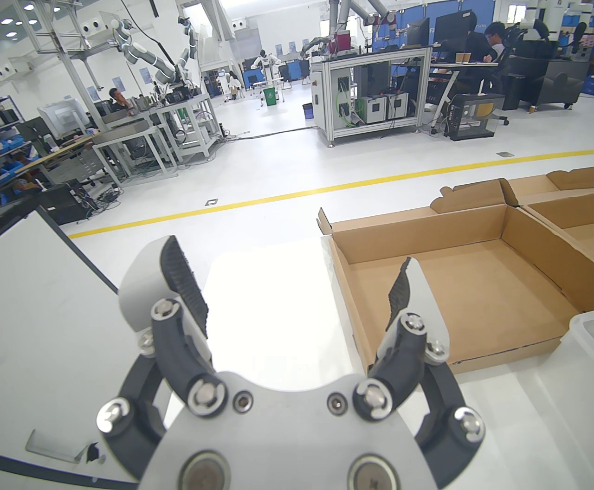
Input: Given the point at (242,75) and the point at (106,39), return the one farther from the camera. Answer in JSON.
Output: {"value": "point at (242,75)"}
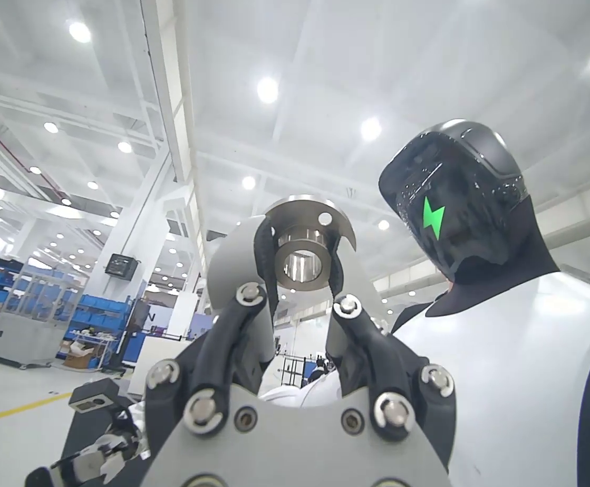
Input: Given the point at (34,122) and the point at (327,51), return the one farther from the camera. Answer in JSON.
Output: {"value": "point at (34,122)"}
